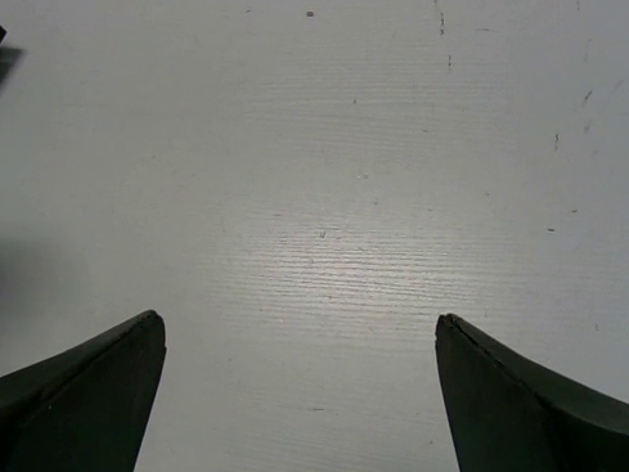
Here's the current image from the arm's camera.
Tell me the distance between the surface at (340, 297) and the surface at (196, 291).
112 millimeters
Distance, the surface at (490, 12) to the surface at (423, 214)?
180 millimeters
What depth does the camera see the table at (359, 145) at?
401 millimeters
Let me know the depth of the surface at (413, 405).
340 millimeters
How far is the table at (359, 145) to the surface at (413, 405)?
200 millimeters
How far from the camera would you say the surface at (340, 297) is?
370 millimeters
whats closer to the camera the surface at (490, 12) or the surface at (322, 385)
The surface at (322, 385)
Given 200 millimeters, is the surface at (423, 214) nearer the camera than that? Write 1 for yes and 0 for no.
0
